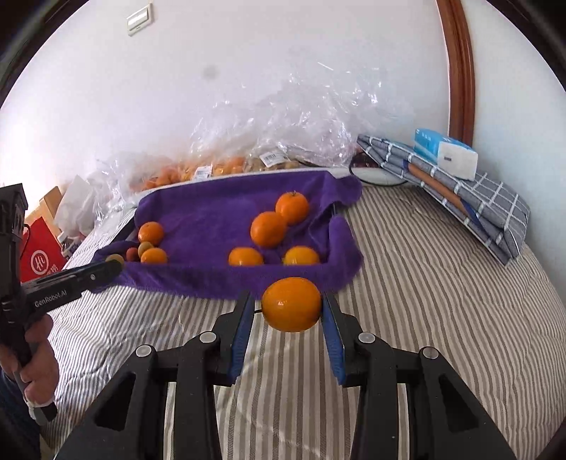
Between the tissue pack located at column 449, row 152 and the striped grey-and-white bedspread located at column 425, row 283, how far is it? No need to be exact.
Answer:
245 millimeters.
i need the depth for the tissue pack located at column 449, row 152
No need to be exact.
Answer:
267 millimeters.
Going by depth from the camera, is the glossy orange mandarin located at column 291, row 304 the nearer one relative to the striped grey-and-white bedspread located at column 425, row 283? Write 1 for yes and 0 for no.
Answer:
1
Pixel column 201, row 204 further away than pixel column 414, row 324? Write 1 for yes and 0 for no.
Answer:
1
What is the depth separation between pixel column 313, row 349 and pixel column 262, row 80, the farther of the two? No need to be exact.
Answer:
231 millimeters.
I need to know which is nearer the camera, pixel column 425, row 327 or pixel column 249, row 155.
Answer:
Pixel column 425, row 327.
Distance between the glossy orange mandarin located at column 291, row 304 and pixel column 201, row 204 please
No need to be exact.
Answer:
306 millimeters.
Camera distance of pixel column 244, row 97? No need to be exact.
Answer:
411 millimeters.
